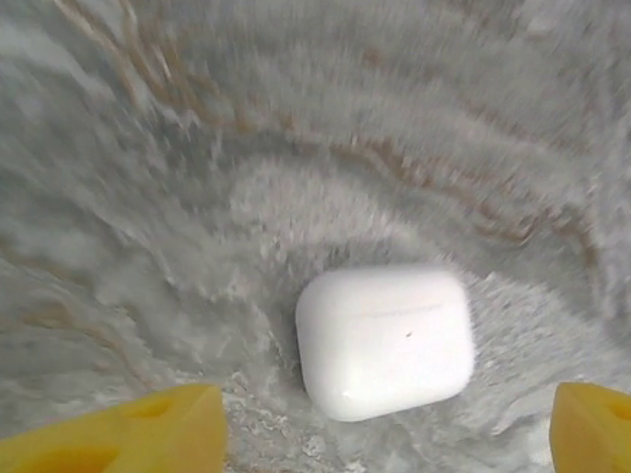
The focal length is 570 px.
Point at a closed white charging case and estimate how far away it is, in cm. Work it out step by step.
Pixel: (386, 341)
Endpoints: (375, 266), (396, 411)
Apparent size = sqrt((396 - 375)**2 + (411 - 266)**2) = 147 px
True size ~ 4.4 cm
Depth = focal length * true size / apparent size = 570 * 4.4 / 147 = 17.1 cm
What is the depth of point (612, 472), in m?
0.066
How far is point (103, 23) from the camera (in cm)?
17.1
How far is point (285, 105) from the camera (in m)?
0.196
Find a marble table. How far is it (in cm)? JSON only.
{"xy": [517, 72], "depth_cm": 26.2}
